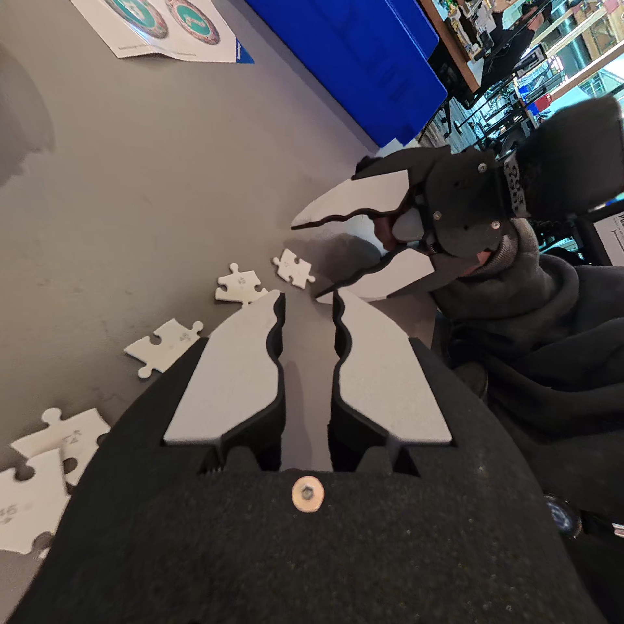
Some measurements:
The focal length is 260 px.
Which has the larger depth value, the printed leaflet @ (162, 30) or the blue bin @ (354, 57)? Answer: the blue bin
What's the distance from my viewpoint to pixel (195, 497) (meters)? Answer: 0.048m
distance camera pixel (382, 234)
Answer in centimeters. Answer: 24.7cm
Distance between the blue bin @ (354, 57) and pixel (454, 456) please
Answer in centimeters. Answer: 42.7cm
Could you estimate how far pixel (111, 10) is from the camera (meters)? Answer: 0.188m
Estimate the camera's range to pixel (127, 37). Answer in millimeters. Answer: 188mm
